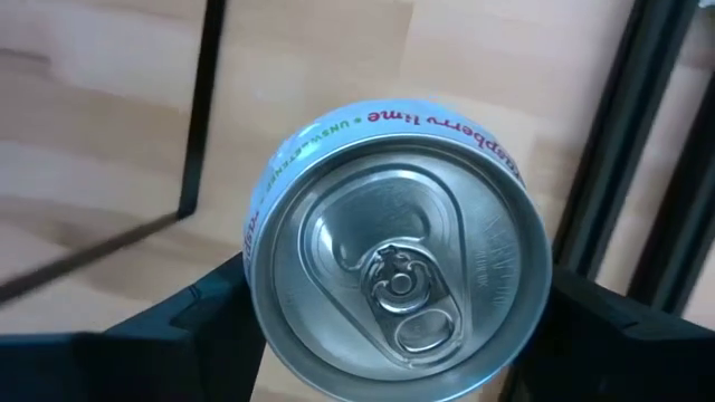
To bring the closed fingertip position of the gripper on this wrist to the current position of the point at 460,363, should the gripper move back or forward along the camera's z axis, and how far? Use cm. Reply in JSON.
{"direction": "back", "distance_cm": 3.2}

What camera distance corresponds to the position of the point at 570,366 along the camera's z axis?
71mm

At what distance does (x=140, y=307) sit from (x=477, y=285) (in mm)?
255

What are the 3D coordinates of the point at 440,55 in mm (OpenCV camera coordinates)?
(50, -85, 212)

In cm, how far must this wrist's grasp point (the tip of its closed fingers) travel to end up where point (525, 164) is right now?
15.0

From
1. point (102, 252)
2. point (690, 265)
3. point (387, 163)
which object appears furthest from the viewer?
point (102, 252)

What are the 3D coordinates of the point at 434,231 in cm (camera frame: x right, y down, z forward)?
(1.6, 0.6, 7.2)

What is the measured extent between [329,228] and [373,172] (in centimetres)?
1.4

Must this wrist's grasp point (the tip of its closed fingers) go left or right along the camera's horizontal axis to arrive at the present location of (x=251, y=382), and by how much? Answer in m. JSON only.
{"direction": "left", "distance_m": 0.035}

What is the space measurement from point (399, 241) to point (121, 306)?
10.17 inches

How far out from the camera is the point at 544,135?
216 millimetres

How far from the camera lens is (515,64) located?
0.21 metres

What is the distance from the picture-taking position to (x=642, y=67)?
0.631ft

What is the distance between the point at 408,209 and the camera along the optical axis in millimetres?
71

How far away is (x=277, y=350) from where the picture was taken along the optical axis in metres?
0.07

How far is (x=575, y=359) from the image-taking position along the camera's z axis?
69 millimetres

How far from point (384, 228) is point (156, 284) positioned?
23.2 cm

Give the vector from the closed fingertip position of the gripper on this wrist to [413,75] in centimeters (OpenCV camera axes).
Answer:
(2.4, -9.3, 10.6)

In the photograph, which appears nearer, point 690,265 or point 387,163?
point 387,163

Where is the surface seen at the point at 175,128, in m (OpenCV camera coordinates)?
(-0.113, -0.045, 0.229)

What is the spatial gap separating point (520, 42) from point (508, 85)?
0.079 feet

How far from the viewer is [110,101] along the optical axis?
0.23 metres

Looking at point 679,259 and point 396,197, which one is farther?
point 679,259

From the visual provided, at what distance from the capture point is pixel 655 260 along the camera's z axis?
213 mm

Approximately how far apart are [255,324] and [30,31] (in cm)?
26.2

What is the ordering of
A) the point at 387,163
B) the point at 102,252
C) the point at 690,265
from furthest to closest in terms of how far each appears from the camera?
1. the point at 102,252
2. the point at 690,265
3. the point at 387,163
